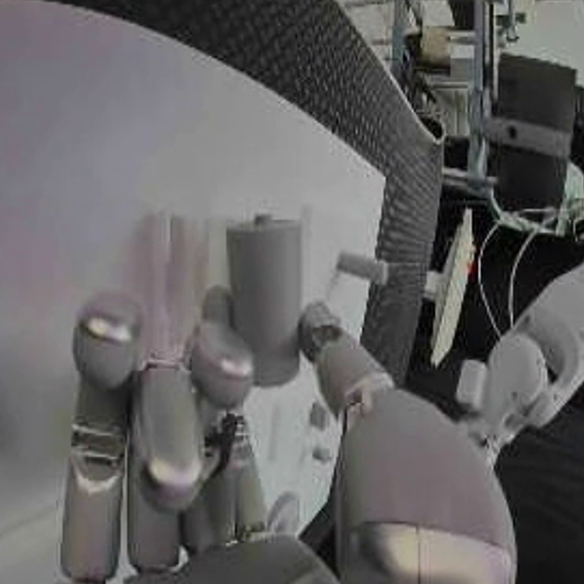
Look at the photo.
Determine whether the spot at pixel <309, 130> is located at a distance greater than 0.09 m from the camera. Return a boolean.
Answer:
true
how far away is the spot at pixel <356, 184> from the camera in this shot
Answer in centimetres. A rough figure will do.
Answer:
I'd say 27 cm.
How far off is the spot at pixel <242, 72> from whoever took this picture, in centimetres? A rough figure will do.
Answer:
Its depth is about 15 cm.
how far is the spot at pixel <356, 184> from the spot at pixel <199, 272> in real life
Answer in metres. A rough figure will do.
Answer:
My estimate is 0.18 m.
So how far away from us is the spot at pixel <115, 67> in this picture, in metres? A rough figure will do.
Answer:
About 0.09 m.
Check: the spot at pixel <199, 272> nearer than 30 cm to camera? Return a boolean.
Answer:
true
